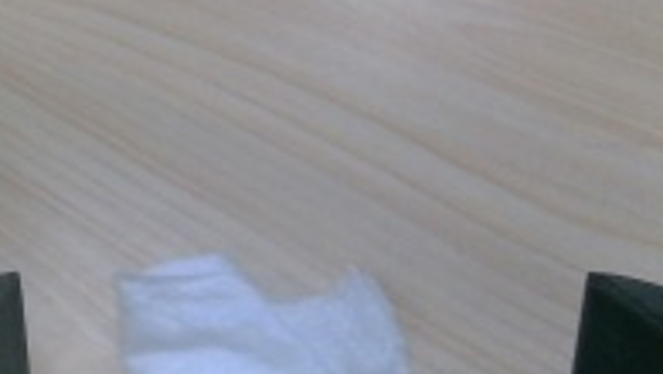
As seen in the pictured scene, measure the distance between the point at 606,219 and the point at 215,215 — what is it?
0.109m

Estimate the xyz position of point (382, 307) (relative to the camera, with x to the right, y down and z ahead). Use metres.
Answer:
(0.013, 0.031, 0.192)

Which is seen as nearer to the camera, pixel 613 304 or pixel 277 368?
pixel 613 304

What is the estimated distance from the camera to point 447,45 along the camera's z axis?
0.846 ft

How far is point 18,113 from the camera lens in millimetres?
246

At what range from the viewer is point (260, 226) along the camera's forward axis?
21.5 centimetres

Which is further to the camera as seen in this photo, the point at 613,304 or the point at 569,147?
the point at 569,147

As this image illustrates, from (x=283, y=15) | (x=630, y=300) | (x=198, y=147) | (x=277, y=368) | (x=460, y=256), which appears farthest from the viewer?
(x=283, y=15)

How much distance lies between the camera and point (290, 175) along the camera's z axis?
22.6 centimetres

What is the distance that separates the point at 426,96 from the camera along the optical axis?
0.245 m

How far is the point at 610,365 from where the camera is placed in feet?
0.308

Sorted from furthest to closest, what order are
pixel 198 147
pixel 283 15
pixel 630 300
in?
pixel 283 15, pixel 198 147, pixel 630 300

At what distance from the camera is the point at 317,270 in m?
0.206

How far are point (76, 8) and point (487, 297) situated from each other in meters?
0.186

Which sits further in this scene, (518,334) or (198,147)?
(198,147)

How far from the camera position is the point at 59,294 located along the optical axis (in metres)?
0.202

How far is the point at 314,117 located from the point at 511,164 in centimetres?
6.2

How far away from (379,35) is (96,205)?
0.366 feet

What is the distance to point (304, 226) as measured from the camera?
0.705ft

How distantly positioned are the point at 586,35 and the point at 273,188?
116mm

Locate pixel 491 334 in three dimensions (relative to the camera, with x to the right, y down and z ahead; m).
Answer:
(0.040, 0.038, 0.193)

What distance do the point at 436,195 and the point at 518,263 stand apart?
1.20 inches

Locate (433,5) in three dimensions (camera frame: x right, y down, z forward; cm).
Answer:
(3.4, -6.2, 27.1)
